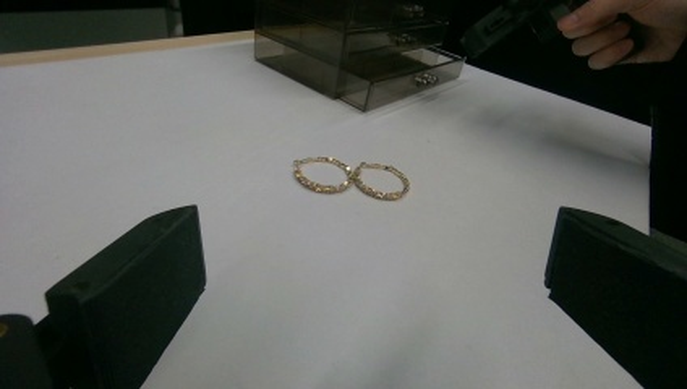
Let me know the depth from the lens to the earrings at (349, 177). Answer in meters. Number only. 0.268
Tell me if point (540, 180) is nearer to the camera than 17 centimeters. no
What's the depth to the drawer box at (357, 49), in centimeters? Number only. 35.8
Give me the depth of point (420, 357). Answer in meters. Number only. 0.165
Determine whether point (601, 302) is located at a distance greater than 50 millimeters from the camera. yes
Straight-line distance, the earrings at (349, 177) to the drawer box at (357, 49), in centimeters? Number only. 16.2
